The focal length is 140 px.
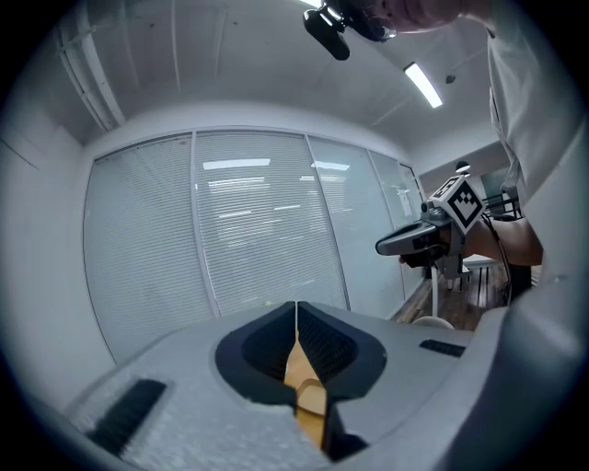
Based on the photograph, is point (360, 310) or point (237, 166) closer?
point (237, 166)

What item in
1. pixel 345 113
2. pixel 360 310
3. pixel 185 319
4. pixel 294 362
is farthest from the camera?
pixel 345 113

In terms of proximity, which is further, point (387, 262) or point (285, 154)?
point (387, 262)

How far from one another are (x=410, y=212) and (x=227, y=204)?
2.85 metres

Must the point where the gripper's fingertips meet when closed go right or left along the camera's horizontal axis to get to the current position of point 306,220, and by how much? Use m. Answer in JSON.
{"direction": "right", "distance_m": 0.091}

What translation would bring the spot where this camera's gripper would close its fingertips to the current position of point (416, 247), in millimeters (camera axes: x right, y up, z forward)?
(187, 33, 70)

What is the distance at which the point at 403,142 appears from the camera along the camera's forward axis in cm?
268.2

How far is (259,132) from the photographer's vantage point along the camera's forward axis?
1.16 metres

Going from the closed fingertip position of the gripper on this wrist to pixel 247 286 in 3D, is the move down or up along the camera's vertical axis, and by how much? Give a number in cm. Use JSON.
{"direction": "down", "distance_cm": 31.9}

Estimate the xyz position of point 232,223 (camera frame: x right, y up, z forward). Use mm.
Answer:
(-457, 90, 967)

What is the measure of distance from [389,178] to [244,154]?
2187 mm

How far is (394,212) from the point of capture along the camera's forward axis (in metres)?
1.79

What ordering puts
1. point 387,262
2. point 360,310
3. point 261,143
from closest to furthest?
1. point 261,143
2. point 360,310
3. point 387,262

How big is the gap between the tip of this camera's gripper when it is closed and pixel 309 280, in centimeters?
107.5

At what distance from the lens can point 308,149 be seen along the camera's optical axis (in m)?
1.34

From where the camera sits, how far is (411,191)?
2.30 m

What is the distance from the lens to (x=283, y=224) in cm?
111.5

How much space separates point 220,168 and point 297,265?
1008 millimetres

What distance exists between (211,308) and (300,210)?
1041mm

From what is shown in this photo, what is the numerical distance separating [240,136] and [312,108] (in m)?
1.21

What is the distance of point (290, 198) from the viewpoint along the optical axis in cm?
117.1

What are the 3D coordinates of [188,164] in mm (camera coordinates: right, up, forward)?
(-853, 571, 880)

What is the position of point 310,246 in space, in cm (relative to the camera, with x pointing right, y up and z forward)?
(13.7, -9.3, 117.7)

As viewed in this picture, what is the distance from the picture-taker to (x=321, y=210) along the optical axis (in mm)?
1275

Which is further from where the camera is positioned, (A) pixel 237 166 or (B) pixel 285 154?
(B) pixel 285 154

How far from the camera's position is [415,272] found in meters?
1.86

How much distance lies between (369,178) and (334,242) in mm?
1137
